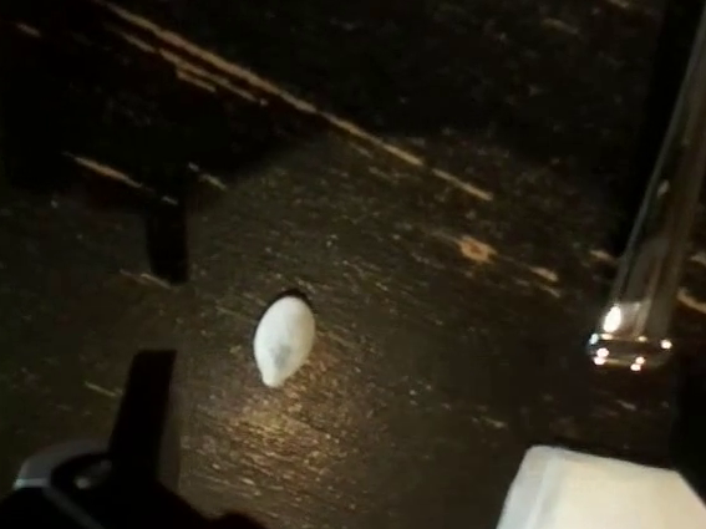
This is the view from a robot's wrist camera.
Can you tell how far the surface at 473,308 is from the camera (inches)? Answer: 7.8
Can you tell how far the surface at 339,407 is from the camera (inches)? Answer: 8.0
Can you tell how far the surface at 545,519 is from the camera (inches)? Answer: 8.5
Can you tell how far the surface at 299,62 is from the camera (inches)? Answer: 7.0
